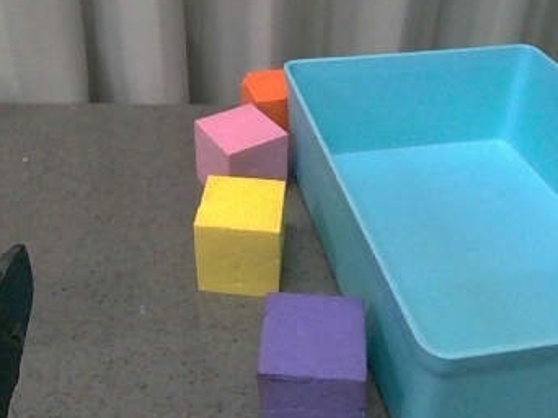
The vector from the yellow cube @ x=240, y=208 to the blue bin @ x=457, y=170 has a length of 24.6 centimeters.
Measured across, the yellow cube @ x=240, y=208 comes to 5.8 centimeters.
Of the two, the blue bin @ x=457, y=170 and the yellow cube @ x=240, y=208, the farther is the blue bin.
